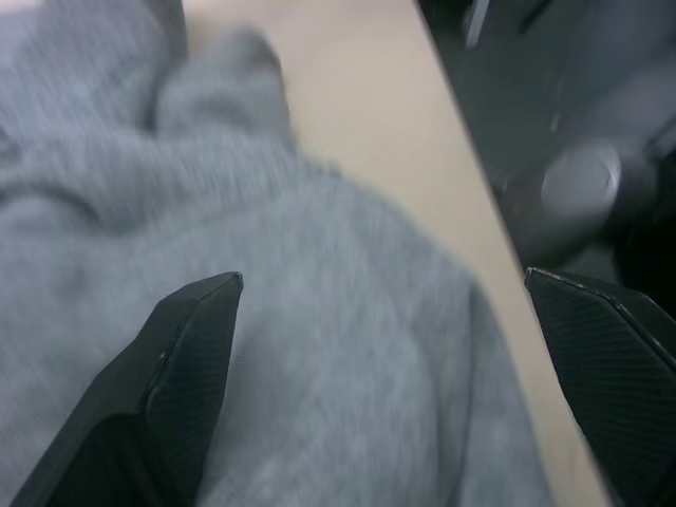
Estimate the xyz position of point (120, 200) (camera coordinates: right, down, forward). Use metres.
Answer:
(-0.060, -0.015, 0.115)

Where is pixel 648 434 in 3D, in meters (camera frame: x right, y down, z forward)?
(0.048, 0.028, 0.064)

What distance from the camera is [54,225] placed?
0.348 feet

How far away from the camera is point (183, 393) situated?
0.220ft

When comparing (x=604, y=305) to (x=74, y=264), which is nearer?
(x=604, y=305)

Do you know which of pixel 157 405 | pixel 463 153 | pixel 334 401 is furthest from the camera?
pixel 463 153

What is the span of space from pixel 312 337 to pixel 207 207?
0.176 feet

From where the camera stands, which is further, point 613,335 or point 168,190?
point 168,190

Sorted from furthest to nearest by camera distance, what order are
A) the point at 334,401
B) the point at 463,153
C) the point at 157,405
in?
1. the point at 463,153
2. the point at 334,401
3. the point at 157,405

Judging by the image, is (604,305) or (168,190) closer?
(604,305)

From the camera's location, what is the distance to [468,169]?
20.4 centimetres

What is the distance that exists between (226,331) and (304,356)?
21 millimetres

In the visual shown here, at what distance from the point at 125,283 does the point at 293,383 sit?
0.166 feet

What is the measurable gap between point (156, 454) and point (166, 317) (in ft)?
0.073

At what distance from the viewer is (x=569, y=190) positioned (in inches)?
12.54

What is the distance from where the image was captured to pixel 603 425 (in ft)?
0.240

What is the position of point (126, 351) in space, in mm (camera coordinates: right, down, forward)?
(-34, 16, 67)

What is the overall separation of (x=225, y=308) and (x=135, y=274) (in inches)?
1.45

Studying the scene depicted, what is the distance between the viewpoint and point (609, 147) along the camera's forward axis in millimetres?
303

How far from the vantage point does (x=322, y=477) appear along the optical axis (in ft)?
0.267

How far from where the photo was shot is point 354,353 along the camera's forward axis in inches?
3.89

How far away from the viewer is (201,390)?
73 mm
